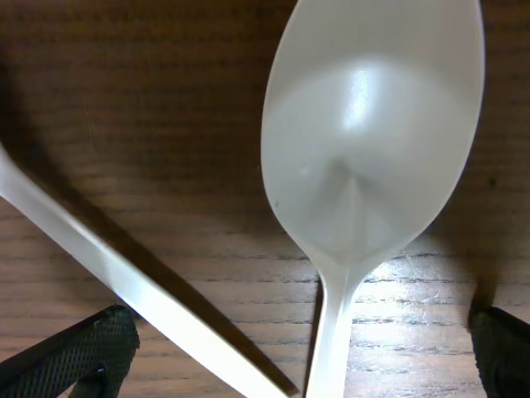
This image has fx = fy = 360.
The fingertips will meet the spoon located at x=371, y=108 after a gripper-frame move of 1.5 centimeters to the right, 5.8 centimeters up and 0.2 centimeters back.
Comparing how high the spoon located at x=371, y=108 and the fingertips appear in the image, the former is higher.
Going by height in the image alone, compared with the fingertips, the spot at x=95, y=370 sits lower.
